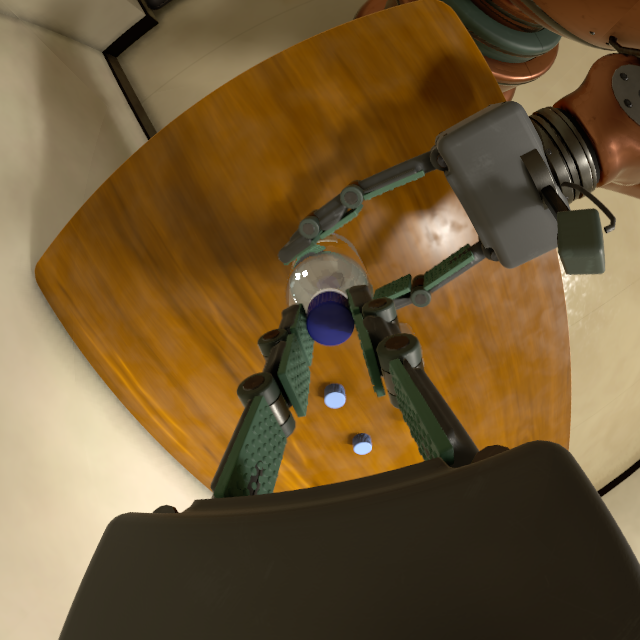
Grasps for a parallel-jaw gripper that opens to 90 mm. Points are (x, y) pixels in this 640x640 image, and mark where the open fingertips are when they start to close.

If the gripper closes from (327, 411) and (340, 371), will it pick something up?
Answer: Yes

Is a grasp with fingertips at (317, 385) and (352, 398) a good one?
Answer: Yes

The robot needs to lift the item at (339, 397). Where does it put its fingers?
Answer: [[315, 393], [354, 391]]

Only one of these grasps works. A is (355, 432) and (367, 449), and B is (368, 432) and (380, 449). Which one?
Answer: A

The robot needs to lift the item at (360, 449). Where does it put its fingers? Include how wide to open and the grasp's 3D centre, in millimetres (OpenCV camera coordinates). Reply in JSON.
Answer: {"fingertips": [[344, 442], [379, 438]], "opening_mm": 46, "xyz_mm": [56, 161, 396]}

